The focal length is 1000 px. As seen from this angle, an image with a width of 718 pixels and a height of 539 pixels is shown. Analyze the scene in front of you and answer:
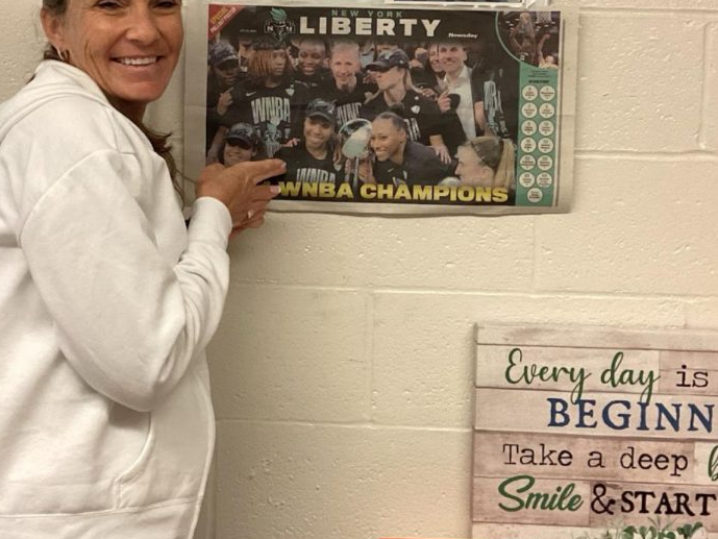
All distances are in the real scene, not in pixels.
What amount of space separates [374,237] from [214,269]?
0.44 metres

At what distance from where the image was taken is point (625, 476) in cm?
159

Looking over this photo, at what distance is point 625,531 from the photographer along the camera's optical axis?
5.23 ft

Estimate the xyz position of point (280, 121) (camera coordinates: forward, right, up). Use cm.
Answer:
(153, -12, 23)

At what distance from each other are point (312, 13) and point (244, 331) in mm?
506

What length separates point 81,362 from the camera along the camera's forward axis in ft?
3.49

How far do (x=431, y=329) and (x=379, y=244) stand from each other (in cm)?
16

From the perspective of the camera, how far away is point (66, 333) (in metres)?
1.05

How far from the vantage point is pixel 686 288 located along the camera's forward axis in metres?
1.58

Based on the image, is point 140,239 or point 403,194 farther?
point 403,194

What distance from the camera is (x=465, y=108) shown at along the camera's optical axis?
1532 mm

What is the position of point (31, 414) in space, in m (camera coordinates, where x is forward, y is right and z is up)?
(1.11, -0.36, -0.16)

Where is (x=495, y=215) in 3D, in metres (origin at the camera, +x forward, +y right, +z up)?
(1.55, 0.21, 0.08)

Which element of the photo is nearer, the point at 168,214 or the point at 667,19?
the point at 168,214

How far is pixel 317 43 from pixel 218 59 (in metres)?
0.15

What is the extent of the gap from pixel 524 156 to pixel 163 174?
0.61 metres

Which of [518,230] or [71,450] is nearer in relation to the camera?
[71,450]

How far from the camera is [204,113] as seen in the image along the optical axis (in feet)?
4.99

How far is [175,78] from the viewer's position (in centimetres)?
151

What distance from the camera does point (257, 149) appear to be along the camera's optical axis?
5.03 feet

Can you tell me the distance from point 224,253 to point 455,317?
0.49 meters
